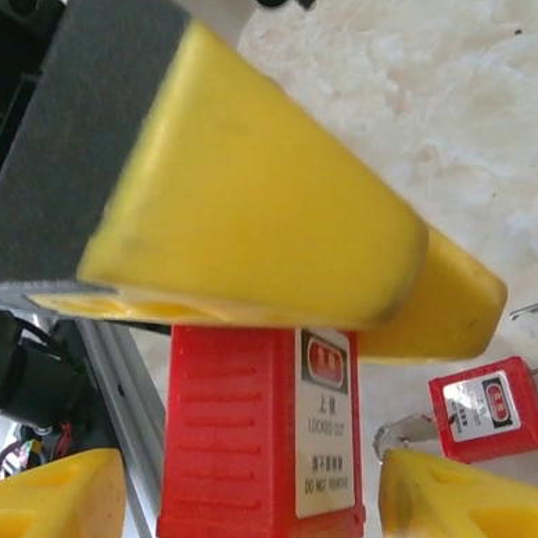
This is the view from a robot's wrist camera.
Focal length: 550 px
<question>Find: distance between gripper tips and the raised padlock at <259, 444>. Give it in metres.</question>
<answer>About 0.023 m</answer>
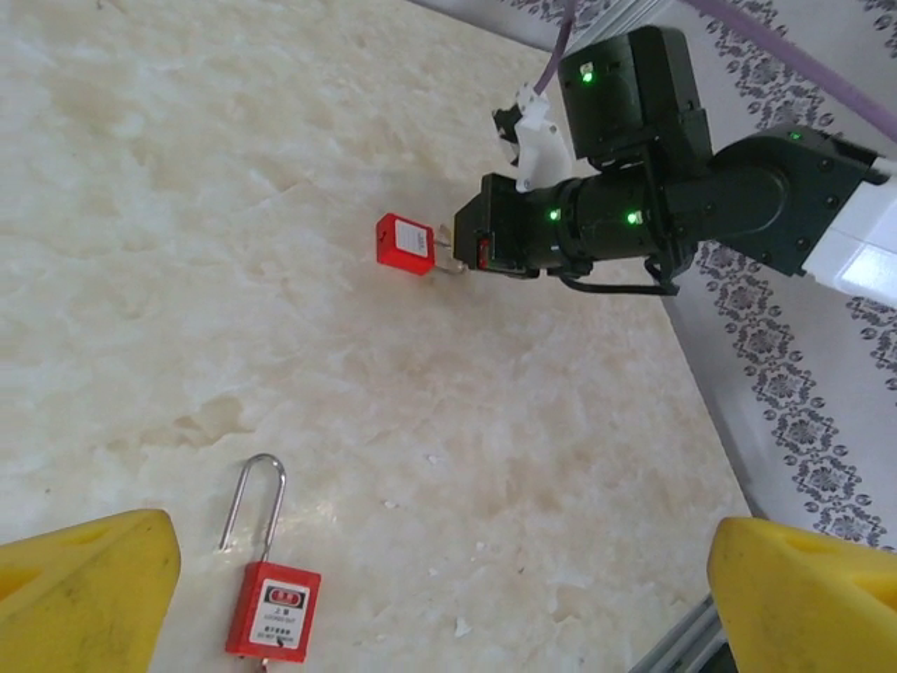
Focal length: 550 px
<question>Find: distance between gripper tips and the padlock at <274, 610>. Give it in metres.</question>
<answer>About 0.241 m</answer>
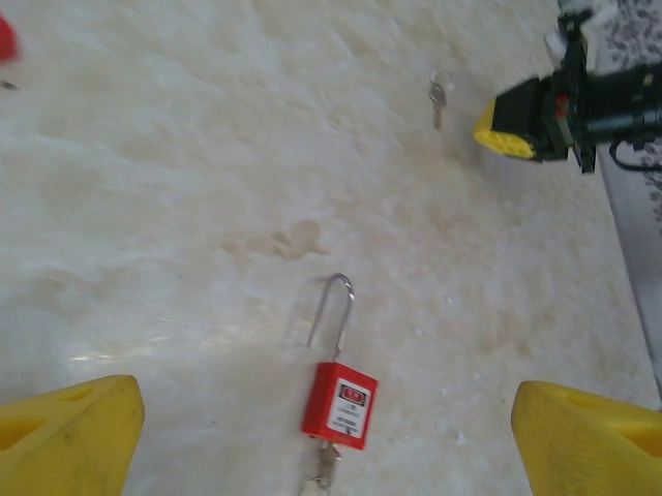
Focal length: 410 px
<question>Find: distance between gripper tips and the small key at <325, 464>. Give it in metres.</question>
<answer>About 0.191 m</answer>
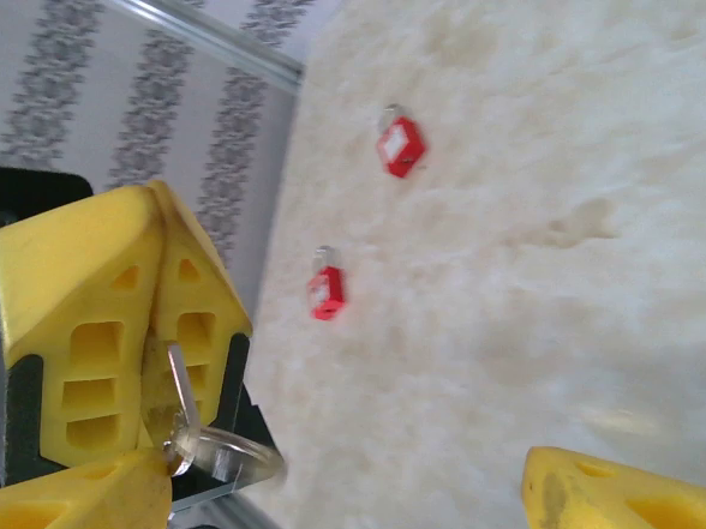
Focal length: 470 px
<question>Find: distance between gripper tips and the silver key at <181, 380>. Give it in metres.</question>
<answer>About 0.041 m</answer>
